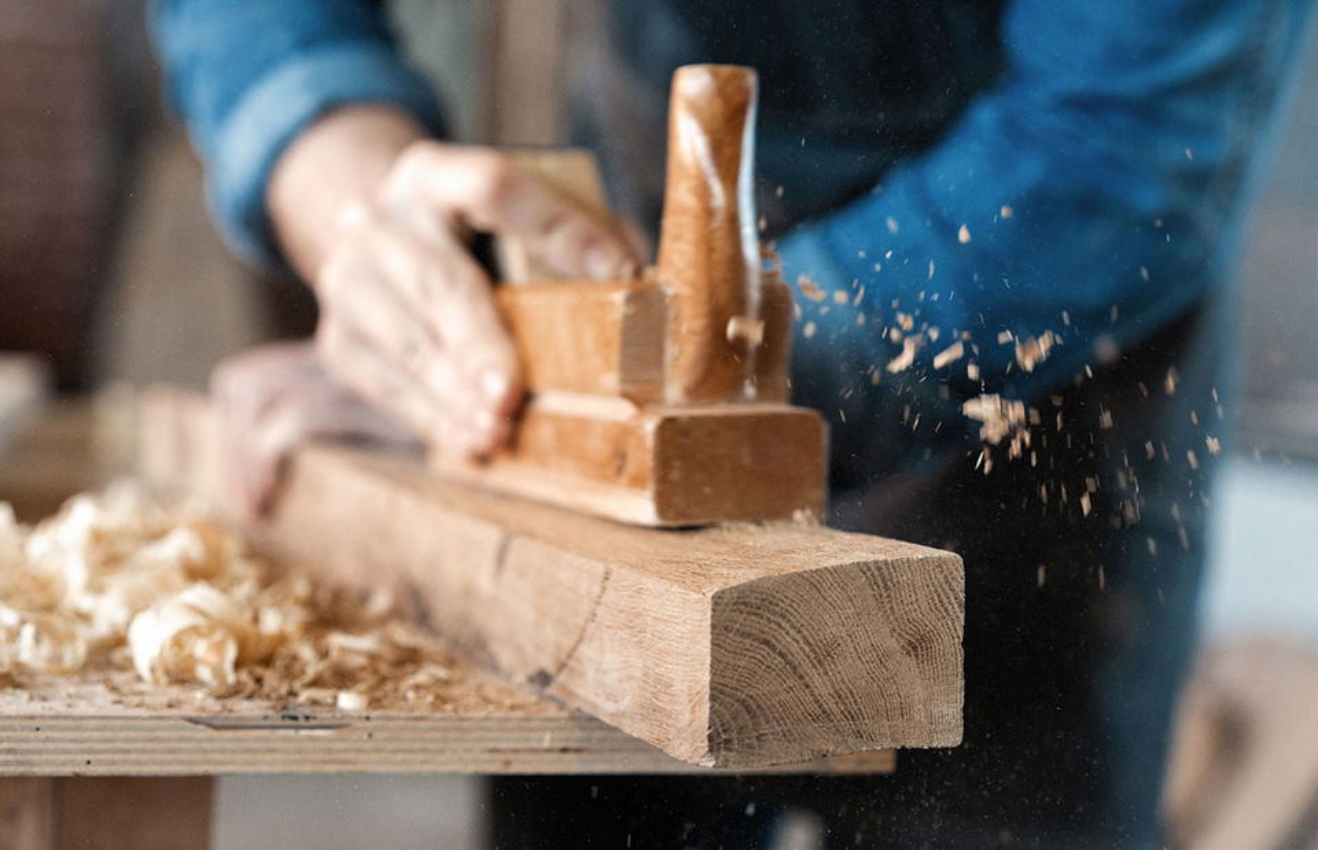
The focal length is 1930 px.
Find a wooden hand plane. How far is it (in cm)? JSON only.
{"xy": [666, 349], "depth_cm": 65.3}
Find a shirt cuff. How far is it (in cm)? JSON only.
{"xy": [288, 118], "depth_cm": 97.4}
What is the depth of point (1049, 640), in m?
0.573
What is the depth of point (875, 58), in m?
0.601
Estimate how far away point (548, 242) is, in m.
0.758
